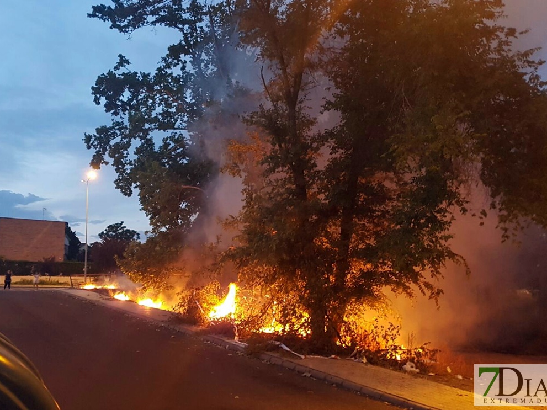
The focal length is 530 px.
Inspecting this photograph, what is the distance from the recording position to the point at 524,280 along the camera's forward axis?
2212cm

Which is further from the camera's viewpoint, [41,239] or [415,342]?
[41,239]

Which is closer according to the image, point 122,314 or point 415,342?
point 415,342

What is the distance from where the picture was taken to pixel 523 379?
8.78m

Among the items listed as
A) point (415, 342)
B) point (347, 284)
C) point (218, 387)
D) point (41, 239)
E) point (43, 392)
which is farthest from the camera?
point (41, 239)

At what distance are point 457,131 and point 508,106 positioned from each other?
165 centimetres

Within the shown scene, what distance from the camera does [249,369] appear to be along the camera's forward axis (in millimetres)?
9949

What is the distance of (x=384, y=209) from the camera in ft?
37.9

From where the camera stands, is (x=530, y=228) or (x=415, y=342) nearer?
(x=415, y=342)

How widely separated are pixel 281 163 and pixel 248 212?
4.99 feet

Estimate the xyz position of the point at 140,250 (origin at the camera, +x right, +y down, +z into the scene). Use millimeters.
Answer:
(-5026, 1731, 20050)

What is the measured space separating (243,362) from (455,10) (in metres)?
7.76

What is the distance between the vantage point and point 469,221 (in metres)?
18.8

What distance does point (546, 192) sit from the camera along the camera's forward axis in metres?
9.65

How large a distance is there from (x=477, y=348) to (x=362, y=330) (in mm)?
7180

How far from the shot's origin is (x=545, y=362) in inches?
534

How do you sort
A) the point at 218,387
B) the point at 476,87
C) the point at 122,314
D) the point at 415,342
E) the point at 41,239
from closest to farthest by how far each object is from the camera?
the point at 218,387 → the point at 476,87 → the point at 415,342 → the point at 122,314 → the point at 41,239

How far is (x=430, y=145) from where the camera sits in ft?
29.3

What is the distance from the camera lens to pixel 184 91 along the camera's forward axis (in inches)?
958

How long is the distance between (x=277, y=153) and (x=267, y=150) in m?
2.42

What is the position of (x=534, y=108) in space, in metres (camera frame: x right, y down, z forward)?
(4.60, -1.69, 9.41)

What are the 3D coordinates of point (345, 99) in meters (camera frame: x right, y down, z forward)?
(1.51, -2.24, 11.25)

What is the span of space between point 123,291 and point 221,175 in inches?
436
